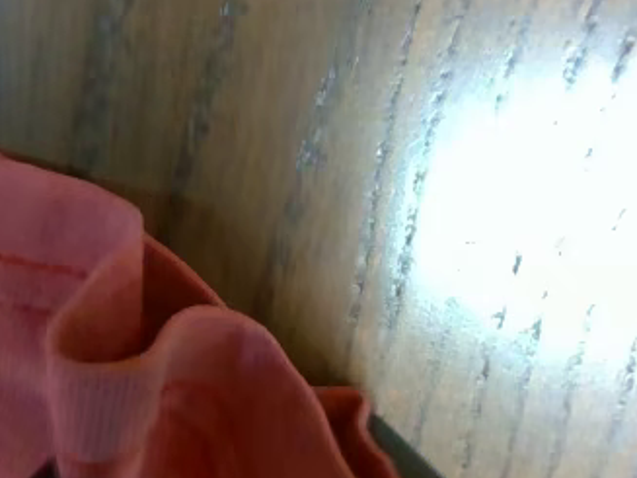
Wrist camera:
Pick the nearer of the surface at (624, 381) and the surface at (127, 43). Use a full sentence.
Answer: In the depth comparison of the surface at (624, 381) and the surface at (127, 43), the closer one is the surface at (127, 43).
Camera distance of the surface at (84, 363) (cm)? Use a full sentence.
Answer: Seen from the camera, the surface at (84, 363) lies at a depth of 6.4 centimeters.
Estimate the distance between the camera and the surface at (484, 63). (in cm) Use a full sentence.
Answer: The z-distance from the camera to the surface at (484, 63) is 7.6 centimeters.
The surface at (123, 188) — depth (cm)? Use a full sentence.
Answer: The surface at (123, 188) is at a depth of 7.7 centimeters.
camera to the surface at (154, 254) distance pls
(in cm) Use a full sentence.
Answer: The z-distance from the camera to the surface at (154, 254) is 7.8 centimeters.
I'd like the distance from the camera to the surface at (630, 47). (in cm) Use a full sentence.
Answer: The estimated depth of the surface at (630, 47) from the camera is 7.7 centimeters.
